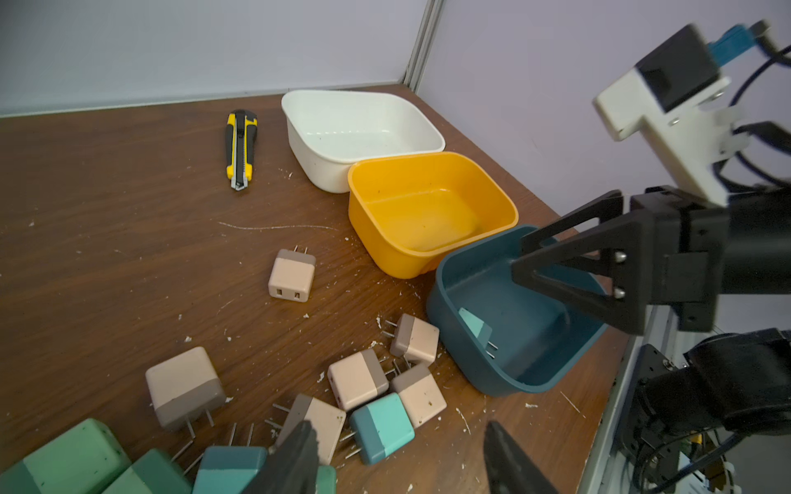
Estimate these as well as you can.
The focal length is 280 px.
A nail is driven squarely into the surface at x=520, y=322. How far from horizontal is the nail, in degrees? about 89°
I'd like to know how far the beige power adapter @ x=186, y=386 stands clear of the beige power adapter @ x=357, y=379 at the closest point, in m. about 0.081 metres
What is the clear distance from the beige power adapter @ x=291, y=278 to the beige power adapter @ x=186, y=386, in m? about 0.077 metres
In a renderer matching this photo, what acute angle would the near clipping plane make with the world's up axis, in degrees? about 45°
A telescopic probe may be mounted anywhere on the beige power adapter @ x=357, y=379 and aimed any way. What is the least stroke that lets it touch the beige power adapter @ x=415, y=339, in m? about 0.027 metres
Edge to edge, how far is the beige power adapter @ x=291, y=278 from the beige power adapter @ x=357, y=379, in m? about 0.076 metres
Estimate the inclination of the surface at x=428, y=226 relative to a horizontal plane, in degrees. about 1°
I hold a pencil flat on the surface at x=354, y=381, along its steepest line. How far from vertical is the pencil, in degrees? about 88°
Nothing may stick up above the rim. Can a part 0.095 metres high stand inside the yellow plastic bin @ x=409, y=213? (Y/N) N
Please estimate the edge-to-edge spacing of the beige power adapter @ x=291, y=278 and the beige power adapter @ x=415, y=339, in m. about 0.099 metres
